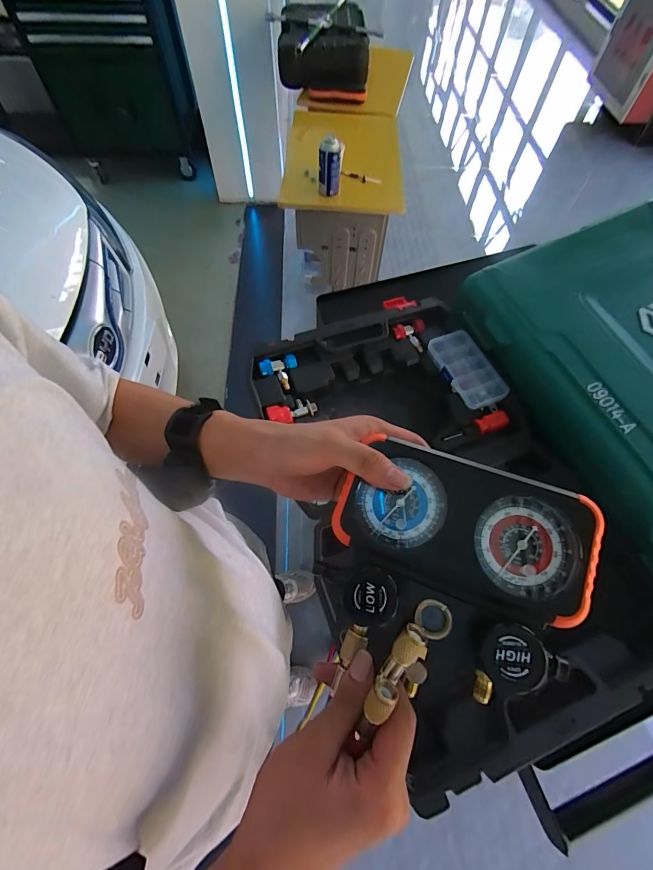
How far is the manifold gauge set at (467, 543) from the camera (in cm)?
24.4
